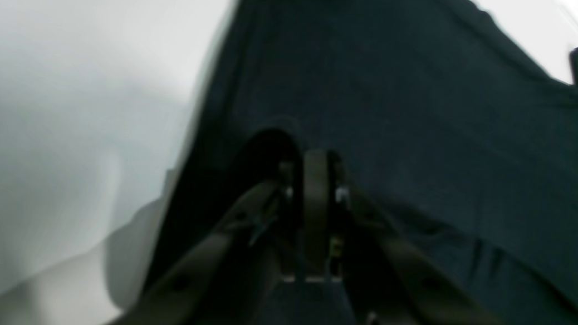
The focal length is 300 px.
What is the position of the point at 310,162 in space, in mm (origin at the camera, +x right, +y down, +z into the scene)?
(8, 0, 106)

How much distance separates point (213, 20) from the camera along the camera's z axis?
0.567 feet

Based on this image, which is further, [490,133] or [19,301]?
[490,133]

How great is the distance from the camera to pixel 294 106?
19.3 cm

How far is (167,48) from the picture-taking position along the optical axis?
16.0 centimetres

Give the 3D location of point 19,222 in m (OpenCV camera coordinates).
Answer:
(-0.106, 0.024, 0.124)

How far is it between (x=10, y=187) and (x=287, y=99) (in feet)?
0.449

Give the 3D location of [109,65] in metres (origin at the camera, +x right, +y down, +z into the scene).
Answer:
(-0.083, -0.045, 0.148)

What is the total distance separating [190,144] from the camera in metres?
0.156

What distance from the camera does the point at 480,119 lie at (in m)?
0.281

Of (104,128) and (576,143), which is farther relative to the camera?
(576,143)

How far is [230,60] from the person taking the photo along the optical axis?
6.80 inches

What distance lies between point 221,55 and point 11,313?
0.145m

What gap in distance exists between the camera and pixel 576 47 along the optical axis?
16.76 inches

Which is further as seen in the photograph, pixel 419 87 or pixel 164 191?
pixel 419 87

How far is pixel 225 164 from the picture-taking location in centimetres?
15.9

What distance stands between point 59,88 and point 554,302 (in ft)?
1.312

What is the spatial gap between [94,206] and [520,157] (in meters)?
0.364

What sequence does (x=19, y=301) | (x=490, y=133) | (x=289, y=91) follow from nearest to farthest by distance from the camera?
(x=19, y=301)
(x=289, y=91)
(x=490, y=133)

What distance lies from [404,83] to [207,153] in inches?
6.68

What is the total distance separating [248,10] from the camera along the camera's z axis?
18.4 centimetres

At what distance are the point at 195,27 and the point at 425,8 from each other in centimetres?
21.1

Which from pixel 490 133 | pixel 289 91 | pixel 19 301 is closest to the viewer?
pixel 19 301
